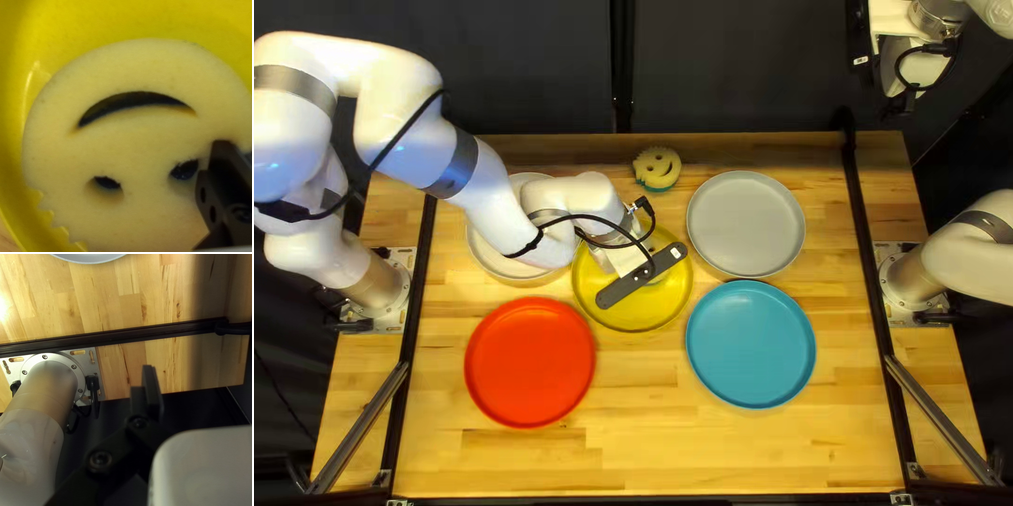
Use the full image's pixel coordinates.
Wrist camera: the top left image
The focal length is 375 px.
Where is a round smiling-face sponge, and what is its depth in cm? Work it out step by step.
Location: (141, 143)
Edge pixels: (77, 244), (190, 42)
Size in pixels = √((190 - 77)² + (244 - 42)²) = 231 px
True size ≈ 10.2 cm
Depth = focal length × true size / size in pixels = 375 × 10.2 / 231 = 16.6 cm
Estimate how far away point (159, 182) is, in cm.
16.0
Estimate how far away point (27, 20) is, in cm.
17.6
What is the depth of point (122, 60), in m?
0.14
